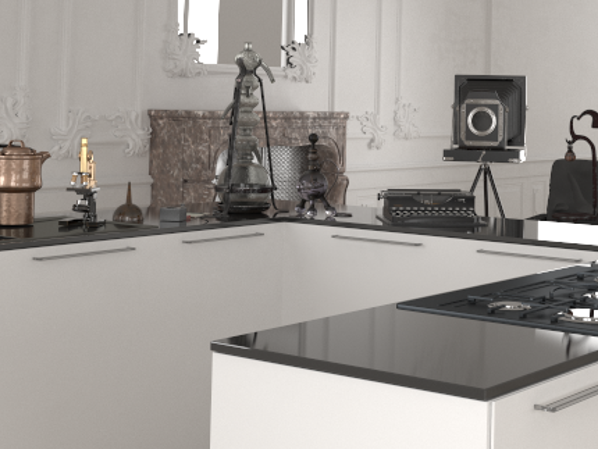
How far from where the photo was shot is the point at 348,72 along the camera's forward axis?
960 centimetres

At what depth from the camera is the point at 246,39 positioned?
869 cm

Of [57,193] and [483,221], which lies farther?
[57,193]

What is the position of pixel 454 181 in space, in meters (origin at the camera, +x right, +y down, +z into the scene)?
(1.37, -0.38, 10.84)

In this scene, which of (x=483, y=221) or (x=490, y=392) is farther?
(x=483, y=221)

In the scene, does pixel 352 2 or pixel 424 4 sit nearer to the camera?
pixel 352 2

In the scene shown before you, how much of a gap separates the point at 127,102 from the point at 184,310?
3828 mm

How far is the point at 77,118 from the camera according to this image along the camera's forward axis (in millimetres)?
7579

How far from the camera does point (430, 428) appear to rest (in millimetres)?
1985

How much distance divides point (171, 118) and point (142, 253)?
153 inches

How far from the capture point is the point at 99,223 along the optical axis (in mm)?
4226

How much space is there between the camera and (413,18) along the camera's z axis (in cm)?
1022

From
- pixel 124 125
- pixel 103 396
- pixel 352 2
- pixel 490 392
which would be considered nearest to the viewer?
pixel 490 392

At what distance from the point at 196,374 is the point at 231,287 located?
1.06 ft

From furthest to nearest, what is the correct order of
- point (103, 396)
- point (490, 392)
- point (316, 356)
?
point (103, 396), point (316, 356), point (490, 392)

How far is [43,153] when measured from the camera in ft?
14.2

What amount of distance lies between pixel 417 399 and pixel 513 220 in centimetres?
269

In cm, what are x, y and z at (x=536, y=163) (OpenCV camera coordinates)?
(233, -59, 1197)

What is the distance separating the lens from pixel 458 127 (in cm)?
854

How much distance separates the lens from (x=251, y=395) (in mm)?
2229

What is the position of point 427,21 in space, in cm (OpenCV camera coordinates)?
(110, -173, 1039)

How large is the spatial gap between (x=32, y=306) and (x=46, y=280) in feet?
0.29

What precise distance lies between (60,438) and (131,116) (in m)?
4.22
